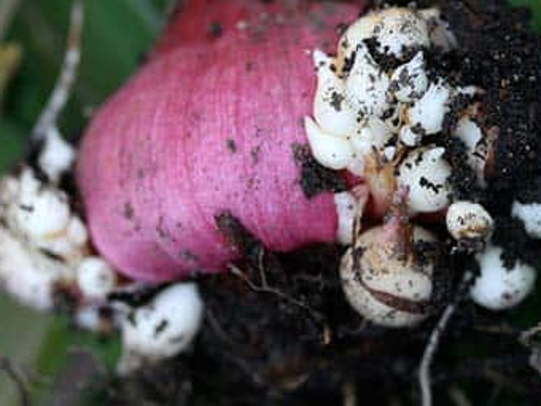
How long do you think the thin white root at pixel (62,78) is, in cm? Tell me briefly.
2.1 centimeters or so.
Please give distance of the papery bulb husk at pixel (210,132) from the thin white root at pixel (62,78). Use cm. Answer in a sentence.
They're about 3.7 centimeters apart.
